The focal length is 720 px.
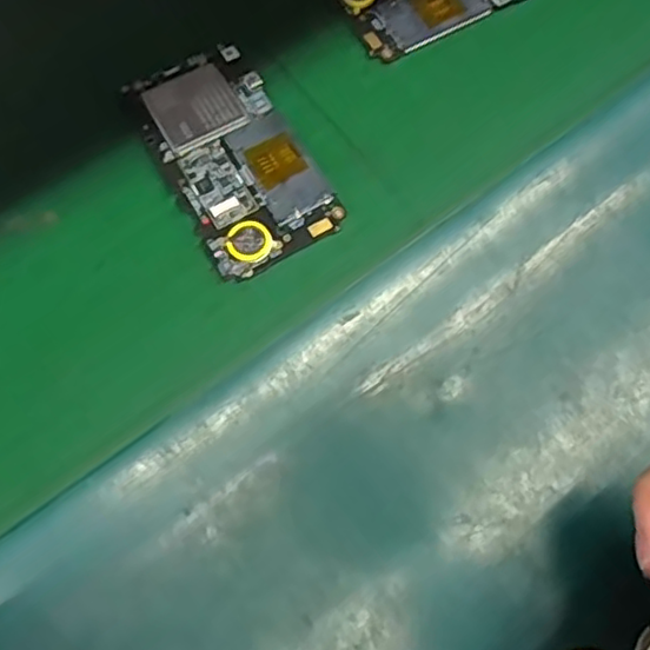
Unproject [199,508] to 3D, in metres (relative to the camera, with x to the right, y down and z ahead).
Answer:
(-0.048, 0.073, 0.304)

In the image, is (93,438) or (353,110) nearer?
(93,438)

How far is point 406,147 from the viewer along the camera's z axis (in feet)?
1.178

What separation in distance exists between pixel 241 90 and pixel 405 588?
25.4 cm

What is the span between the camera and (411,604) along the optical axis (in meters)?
0.290

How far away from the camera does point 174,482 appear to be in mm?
307

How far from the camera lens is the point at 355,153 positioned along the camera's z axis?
1.181ft

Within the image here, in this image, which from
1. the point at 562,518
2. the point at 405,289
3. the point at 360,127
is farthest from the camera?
the point at 360,127

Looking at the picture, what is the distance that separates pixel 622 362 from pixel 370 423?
11.8cm

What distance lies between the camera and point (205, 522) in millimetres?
302

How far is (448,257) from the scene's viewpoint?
12.87 inches

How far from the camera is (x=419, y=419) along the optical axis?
310 mm

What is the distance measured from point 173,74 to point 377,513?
0.243 meters

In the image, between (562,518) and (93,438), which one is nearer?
(562,518)

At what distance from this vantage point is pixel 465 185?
1.116ft

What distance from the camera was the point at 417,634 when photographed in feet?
0.939

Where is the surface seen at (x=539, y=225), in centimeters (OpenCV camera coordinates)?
(10.4, -4.8, 33.1)

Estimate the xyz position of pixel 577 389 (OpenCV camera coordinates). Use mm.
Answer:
(114, 28, 310)

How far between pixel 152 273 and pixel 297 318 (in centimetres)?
7.4

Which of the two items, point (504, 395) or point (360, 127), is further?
point (360, 127)

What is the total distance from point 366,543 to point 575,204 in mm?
185

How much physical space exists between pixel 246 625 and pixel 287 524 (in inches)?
1.58

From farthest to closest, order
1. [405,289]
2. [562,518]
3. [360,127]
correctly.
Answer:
[360,127], [405,289], [562,518]
